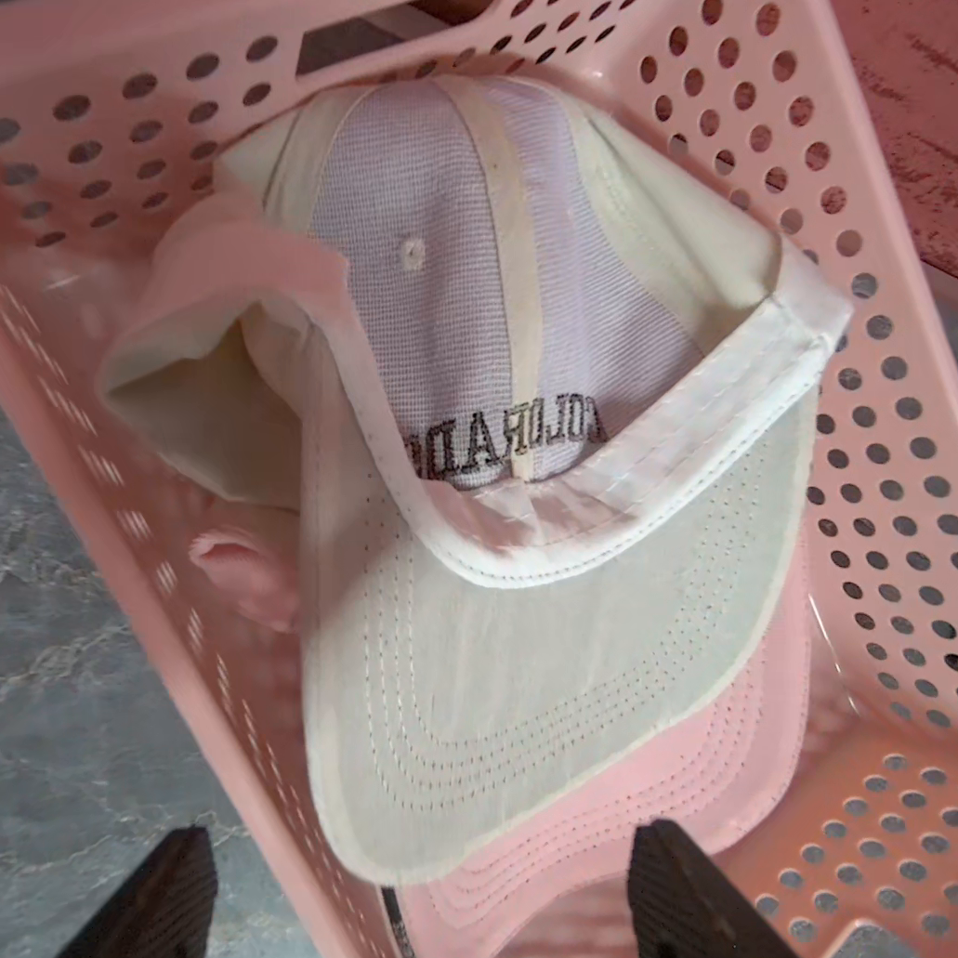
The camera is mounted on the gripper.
**Question:** Between saying the pink basket located at <42, 118> is on the photo's right and saying it is on the photo's left, which is the mistake, the second or the first?
**Answer:** the first

**Question:** Reading the image line by line, starting at the top like a page of text, which of the black logo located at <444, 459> or the cap located at <463, 304> comes earlier?
**Answer:** the cap

**Question:** In top-left-origin pixel coordinates, is the y of the cap located at <463, 304> minus the y of the black logo positive or negative?
**Answer:** negative

**Question:** Would the test x > width / 2 evaluate to true for the pink basket located at <42, 118>?
**Answer:** no

